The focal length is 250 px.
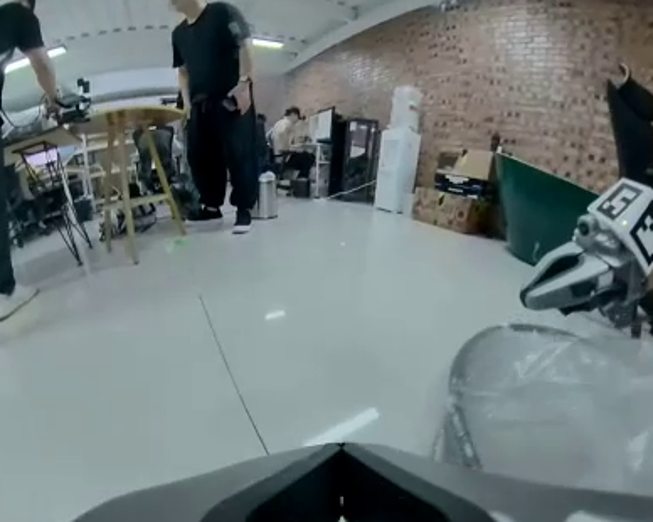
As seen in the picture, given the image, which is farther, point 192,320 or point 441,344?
point 192,320

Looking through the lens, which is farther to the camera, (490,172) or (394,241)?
(490,172)

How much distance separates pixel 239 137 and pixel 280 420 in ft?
5.286

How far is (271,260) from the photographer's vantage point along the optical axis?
1.120 metres

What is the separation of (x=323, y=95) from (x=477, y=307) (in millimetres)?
4272

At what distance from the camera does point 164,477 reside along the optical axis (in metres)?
0.256

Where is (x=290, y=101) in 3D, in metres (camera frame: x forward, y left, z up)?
(4.832, 0.716, 3.149)

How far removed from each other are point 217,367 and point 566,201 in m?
1.803

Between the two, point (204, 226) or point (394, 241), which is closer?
point (394, 241)

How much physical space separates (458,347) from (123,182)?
151.0 centimetres

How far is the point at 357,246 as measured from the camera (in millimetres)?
1353

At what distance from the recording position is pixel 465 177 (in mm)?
1910

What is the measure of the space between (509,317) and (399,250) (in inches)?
27.82

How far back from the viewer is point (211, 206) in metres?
1.891

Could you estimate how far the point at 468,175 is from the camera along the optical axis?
188.9 cm

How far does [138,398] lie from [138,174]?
357.3cm

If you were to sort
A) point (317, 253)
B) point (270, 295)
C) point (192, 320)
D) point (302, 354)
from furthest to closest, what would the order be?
point (317, 253)
point (270, 295)
point (192, 320)
point (302, 354)

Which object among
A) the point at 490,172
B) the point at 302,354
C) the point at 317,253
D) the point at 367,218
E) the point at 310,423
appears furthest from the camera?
the point at 367,218

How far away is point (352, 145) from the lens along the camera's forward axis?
309.6 cm

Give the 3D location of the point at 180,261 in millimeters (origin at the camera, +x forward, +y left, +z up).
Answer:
(1115, 672, 19)

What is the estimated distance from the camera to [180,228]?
60.75 inches

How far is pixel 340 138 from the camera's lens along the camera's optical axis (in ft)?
10.693

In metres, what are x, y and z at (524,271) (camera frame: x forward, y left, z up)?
(1.227, -1.120, -0.009)
